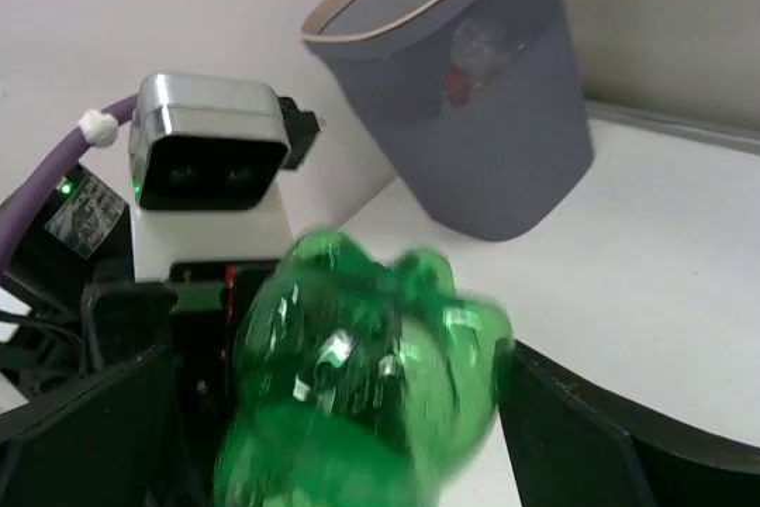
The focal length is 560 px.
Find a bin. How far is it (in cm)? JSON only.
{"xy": [444, 41], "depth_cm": 49.6}
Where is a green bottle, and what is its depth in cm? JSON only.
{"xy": [372, 372], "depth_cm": 12.2}
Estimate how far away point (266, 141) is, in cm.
17.1
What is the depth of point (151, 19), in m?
0.678
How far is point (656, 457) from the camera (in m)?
0.072
